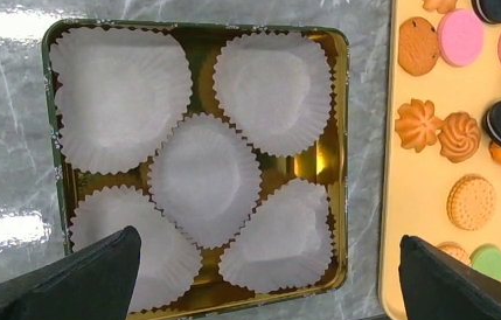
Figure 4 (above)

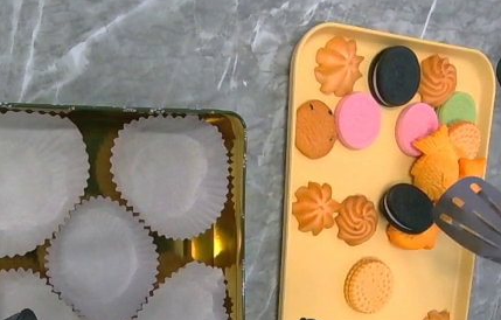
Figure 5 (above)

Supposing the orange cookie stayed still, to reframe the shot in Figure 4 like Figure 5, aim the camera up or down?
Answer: up
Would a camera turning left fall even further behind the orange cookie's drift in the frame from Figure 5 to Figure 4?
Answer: yes
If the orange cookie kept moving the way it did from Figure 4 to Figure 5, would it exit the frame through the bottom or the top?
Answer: the bottom
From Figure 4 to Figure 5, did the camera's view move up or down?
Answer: up
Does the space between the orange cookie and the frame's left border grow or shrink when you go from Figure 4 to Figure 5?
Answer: shrink
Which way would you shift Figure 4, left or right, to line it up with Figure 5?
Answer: left
